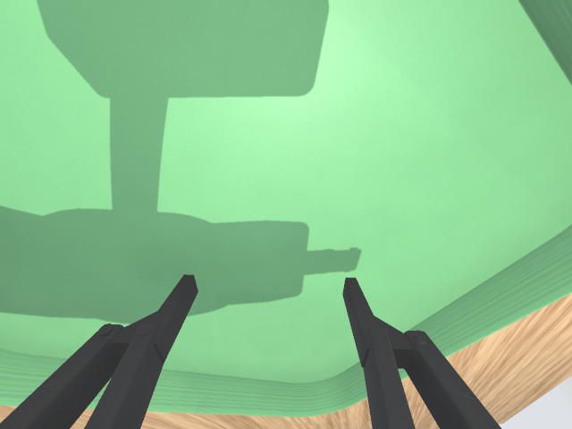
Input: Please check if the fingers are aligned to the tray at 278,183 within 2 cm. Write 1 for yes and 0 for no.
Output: 0
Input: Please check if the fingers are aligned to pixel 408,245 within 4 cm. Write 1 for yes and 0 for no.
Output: 0
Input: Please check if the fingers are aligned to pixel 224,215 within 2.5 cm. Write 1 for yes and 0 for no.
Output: 0
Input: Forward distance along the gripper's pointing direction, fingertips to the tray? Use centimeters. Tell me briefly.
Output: Around 1.0 cm forward.
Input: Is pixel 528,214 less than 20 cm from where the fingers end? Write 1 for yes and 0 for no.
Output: 1
